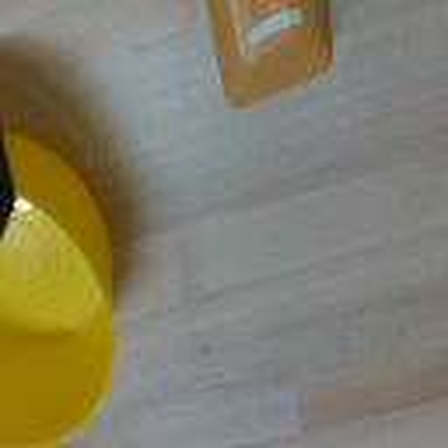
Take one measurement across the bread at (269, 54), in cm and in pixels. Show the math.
Actual span ≈ 4.5 cm
Endpoints: (218, 54), (330, 54)
Span in the image = 330 - 218 = 112 px
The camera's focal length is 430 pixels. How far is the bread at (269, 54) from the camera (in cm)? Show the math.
Depth = focal length * actual span / span in the image = 430 * 4.5 / 112 = 17.3 cm
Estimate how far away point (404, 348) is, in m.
0.267
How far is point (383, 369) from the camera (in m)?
0.273
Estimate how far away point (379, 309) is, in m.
0.253
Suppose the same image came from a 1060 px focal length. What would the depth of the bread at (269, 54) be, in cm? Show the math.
Depth = focal length * actual span / span in the image = 1060 * 4.5 / 112 = 42.6 cm
